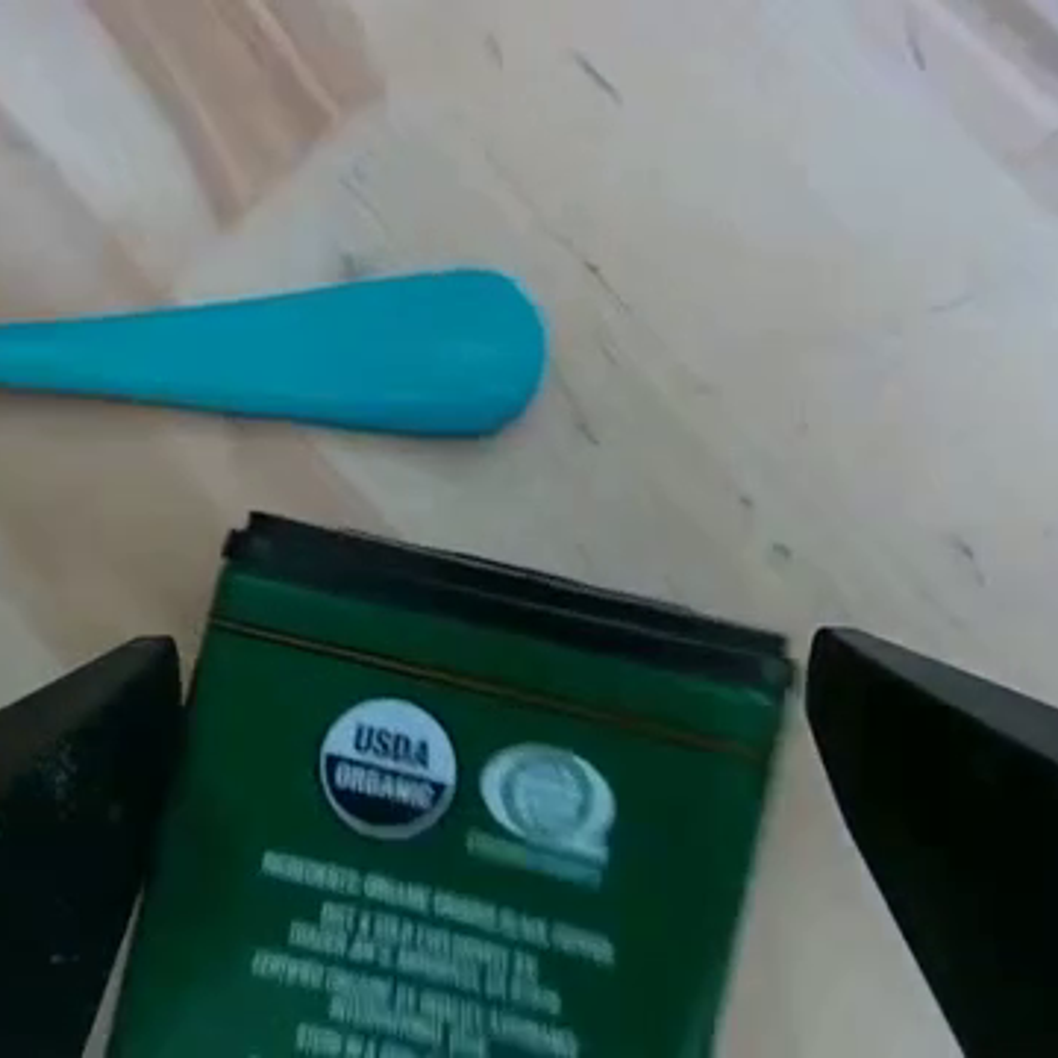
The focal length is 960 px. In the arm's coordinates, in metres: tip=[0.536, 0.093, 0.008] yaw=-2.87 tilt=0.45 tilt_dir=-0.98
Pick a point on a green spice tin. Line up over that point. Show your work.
Green spice tin: pixel (462, 809)
Where the gripper would land: (521, 686)
Offset right in the image ≈ -0.005 m
Offset up in the image ≈ -0.010 m
Image right, in the arm's axes = (cos(yaw), sin(yaw)) = (cos(-2.87), sin(-2.87)) = (-0.963, -0.268)
Image up, in the arm's axes = (-sin(yaw), cos(yaw)) = (0.268, -0.963)
Move = offset right × image right + offset up × image up = -0.005 × (-0.963, -0.268) + (-0.010) × (0.268, -0.963) = (0.002, 0.011) m
Goal = tip + move = (0.536, 0.093) + (0.002, 0.011) = (0.538, 0.104) m
Distance to move = √(0.002² + 0.011²) = 0.011 m
Lined up before the move (within 0.02 m)? 0.011 < 0.02, so yes
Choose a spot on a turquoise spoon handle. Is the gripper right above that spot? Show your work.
Turquoise spoon handle: pixel (124, 354)
Where the gripper would land: (521, 686)
Offset right in the image ≈ -0.051 m
Offset up in the image ≈ 0.041 m
Image right, in the arm's axes = (cos(yaw), sin(yaw)) = (cos(-2.87), sin(-2.87)) = (-0.963, -0.268)
Image up, in the arm's axes = (-sin(yaw), cos(yaw)) = (0.268, -0.963)
Move = offset right × image right + offset up × image up = -0.051 × (-0.963, -0.268) + 0.041 × (0.268, -0.963) = (0.060, -0.026) m
Goal = tip + move = (0.536, 0.093) + (0.060, -0.026) = (0.596, 0.067) m
Distance to move = √(0.060² + (-0.026)²) = 0.065 m
Lined up (within 0.02 m)? 0.065 ≥ 0.02, so no
